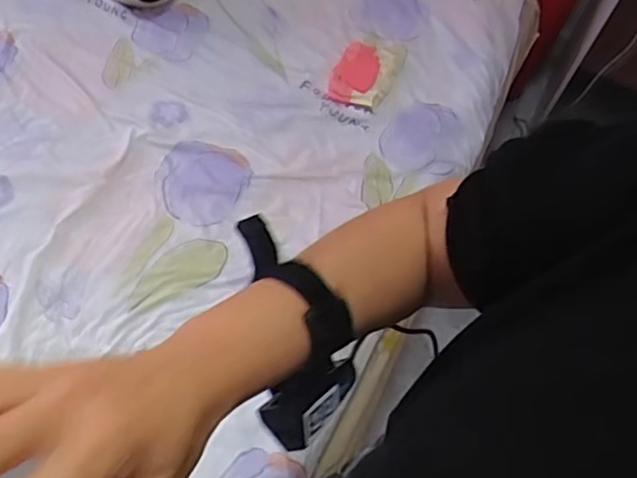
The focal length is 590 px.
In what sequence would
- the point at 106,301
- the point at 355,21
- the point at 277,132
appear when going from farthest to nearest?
the point at 355,21
the point at 277,132
the point at 106,301

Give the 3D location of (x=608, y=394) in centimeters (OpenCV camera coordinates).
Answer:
(18.0, 9.6, 38.7)

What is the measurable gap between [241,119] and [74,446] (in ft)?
3.332

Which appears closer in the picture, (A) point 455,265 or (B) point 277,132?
(A) point 455,265

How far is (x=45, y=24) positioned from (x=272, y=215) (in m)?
0.735

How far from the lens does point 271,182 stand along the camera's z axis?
1.110m

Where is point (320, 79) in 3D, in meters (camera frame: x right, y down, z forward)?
(0.005, -0.343, 1.266)

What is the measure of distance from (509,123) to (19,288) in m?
1.464

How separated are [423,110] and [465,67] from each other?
0.554ft

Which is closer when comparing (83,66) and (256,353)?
(256,353)

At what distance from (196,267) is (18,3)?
824mm

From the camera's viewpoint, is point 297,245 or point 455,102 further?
point 455,102

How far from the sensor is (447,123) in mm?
1225

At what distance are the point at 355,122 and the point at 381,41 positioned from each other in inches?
8.78

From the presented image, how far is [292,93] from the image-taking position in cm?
123.0

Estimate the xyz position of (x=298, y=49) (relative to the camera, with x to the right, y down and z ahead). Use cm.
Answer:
(-4.3, -41.8, 130.1)

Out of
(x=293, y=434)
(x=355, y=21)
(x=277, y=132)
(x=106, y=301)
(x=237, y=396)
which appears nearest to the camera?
(x=237, y=396)

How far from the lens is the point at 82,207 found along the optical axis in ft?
3.418

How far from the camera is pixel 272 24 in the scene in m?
1.315

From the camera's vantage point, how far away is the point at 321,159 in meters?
1.156

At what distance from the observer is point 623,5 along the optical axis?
1.330 meters

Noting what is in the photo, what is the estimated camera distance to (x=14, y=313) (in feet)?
3.058

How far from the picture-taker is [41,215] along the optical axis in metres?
1.026
